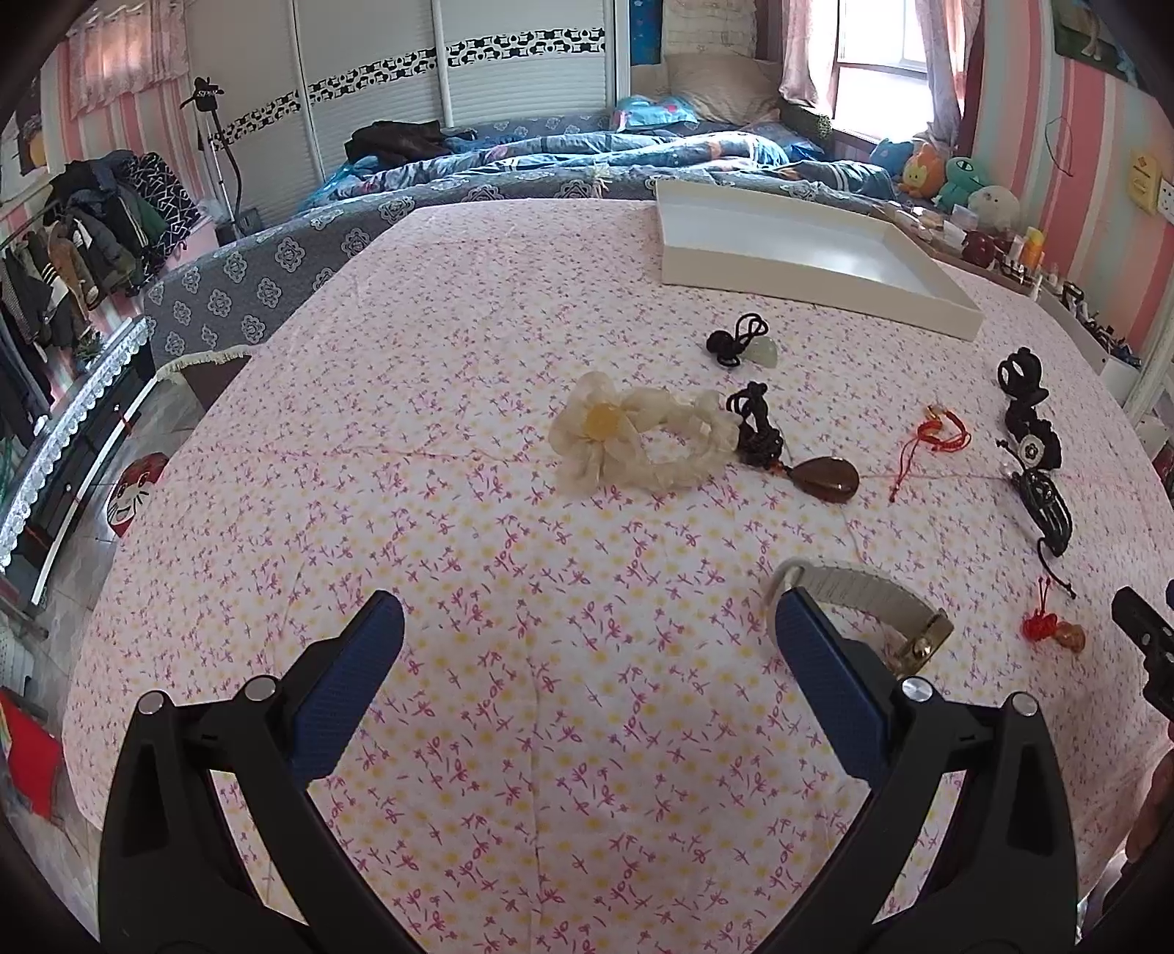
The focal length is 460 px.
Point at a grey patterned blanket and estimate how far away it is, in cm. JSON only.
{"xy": [213, 310], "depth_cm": 80.2}
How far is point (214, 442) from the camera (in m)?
0.240
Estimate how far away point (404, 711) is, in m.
0.143
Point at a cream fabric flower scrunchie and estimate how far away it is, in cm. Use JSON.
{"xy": [596, 432], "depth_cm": 20.8}
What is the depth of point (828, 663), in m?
0.081
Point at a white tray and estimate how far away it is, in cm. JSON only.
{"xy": [731, 240], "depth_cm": 41.0}
